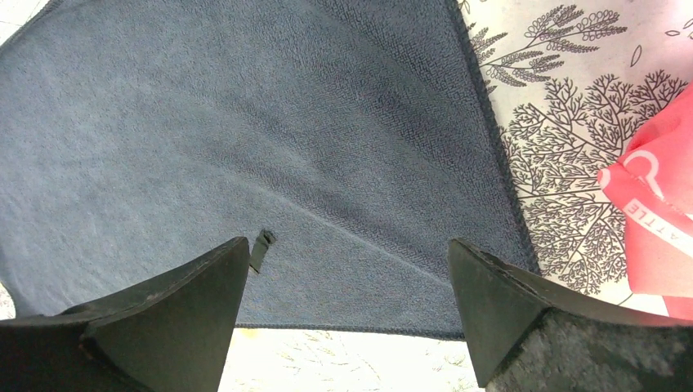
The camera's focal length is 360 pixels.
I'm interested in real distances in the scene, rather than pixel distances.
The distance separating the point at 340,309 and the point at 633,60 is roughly 8.4 inches.
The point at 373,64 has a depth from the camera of 7.0 inches.
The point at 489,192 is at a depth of 7.1 inches.
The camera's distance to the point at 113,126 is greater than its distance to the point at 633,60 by 5.7 inches.
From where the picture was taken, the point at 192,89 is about 9.1 inches away.
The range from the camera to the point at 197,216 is 11.1 inches.
